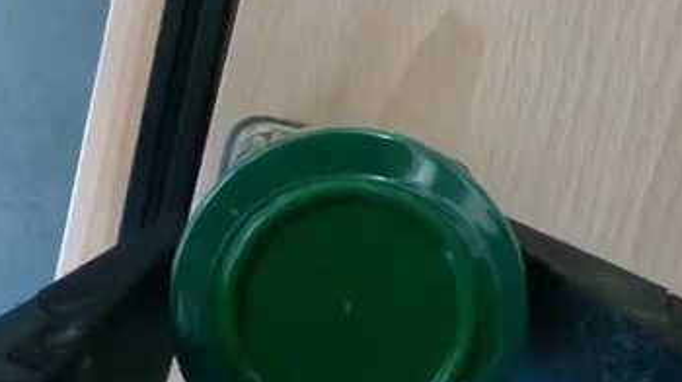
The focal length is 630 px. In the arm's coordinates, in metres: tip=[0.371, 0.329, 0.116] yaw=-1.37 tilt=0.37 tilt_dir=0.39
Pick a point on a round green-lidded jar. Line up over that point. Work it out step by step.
Round green-lidded jar: pixel (347, 301)
Spot straight below the gripper: (331, 242)
Gap right in the picture ≈ 0.002 m
Gap up in the picture ≈ -0.001 m
Picture right, in the arm's axes = (cos(yaw), sin(yaw)) = (cos(-1.37), sin(-1.37)) = (0.199, -0.980)
Picture up, in the arm's axes = (-sin(yaw), cos(yaw)) = (0.980, 0.199)
Move = gap right * picture right + gap up * picture up = 0.002 * (0.199, -0.980) + (-0.001) * (0.980, 0.199) = (-0.001, -0.002) m
New position = tip + move = (0.371, 0.329) + (-0.001, -0.002) = (0.370, 0.327) m
Distance to move = sqrt((-0.001)^2 + (-0.002)^2) = 0.002 m
Lined up to begin with (within 0.02 m)? 0.002 < 0.02, so yes
